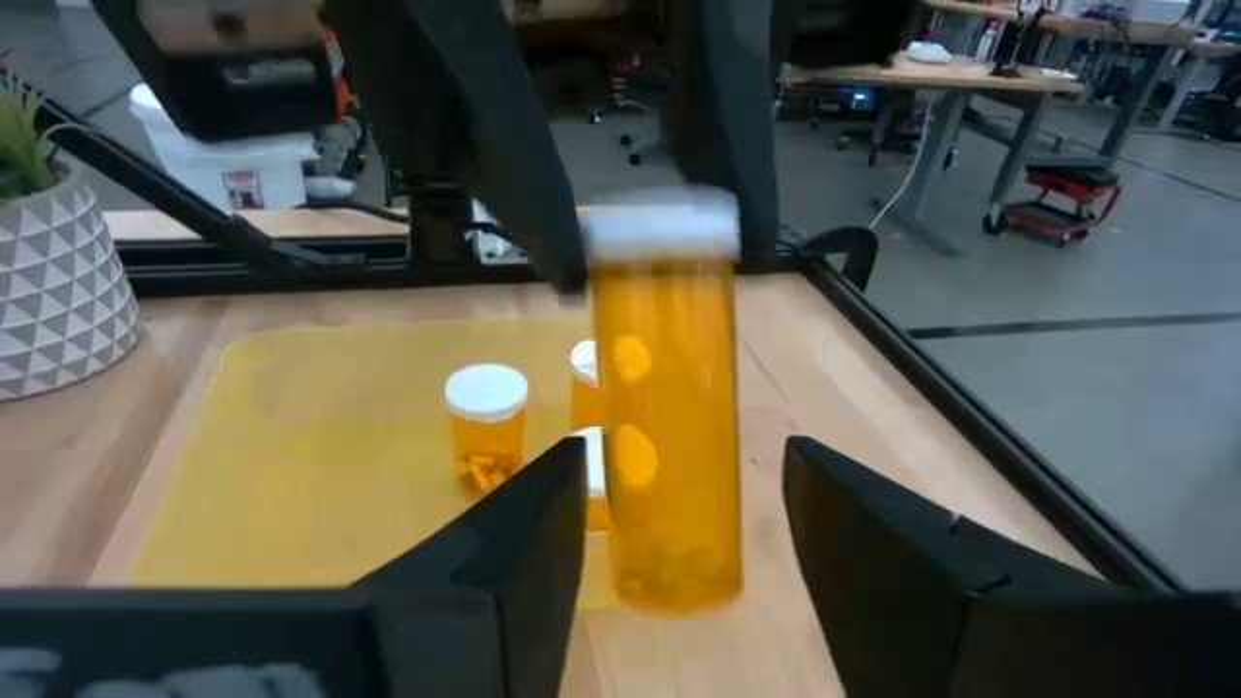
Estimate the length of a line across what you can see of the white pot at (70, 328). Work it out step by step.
Real size ≈ 14.3 cm
Edge pixels: (69, 163), (69, 382)
Size in the image = 382 - 163 = 219 px
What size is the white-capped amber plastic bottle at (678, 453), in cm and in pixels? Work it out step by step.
Real size ≈ 6.5 cm
Edge pixels: (657, 190), (692, 612)
Size in the image = √((692 - 657)² + (612 - 190)²) = 423 px
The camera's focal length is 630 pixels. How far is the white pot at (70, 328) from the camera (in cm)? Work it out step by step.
Depth = focal length · real size / size in the image = 630 · 14.3 / 219 = 41.1 cm
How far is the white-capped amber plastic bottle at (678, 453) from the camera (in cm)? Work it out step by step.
Depth = focal length · real size / size in the image = 630 · 6.5 / 423 = 9.7 cm
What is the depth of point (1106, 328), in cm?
244.1
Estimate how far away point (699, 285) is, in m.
0.093
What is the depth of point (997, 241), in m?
3.088
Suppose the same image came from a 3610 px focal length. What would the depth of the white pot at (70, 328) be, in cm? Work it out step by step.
Depth = focal length · real size / size in the image = 3610 · 14.3 / 219 = 235.7 cm
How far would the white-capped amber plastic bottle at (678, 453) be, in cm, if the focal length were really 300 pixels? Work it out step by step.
Depth = focal length · real size / size in the image = 300 · 6.5 / 423 = 4.6 cm
